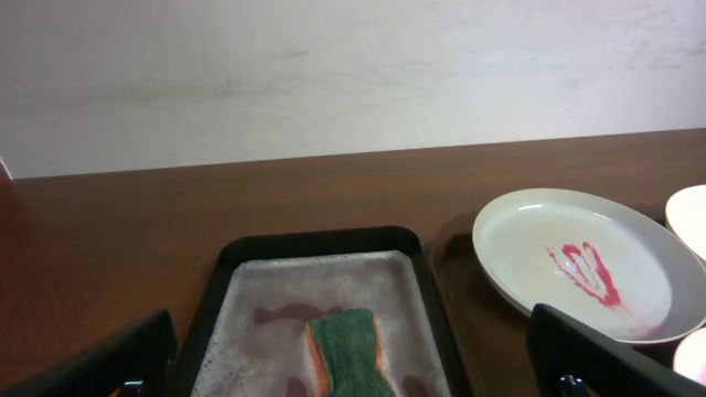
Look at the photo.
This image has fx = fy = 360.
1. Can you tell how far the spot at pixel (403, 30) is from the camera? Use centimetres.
Maybe 53.9 centimetres.
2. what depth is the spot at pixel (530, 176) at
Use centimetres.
I'd estimate 52.2 centimetres.
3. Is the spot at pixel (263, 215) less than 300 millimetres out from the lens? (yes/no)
No.
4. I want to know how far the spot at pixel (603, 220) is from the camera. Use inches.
Estimated at 14.8 inches.
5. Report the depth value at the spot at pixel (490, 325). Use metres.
Its depth is about 0.296 metres.
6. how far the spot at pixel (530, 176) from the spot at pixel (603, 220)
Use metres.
Around 0.155 metres, point to point.
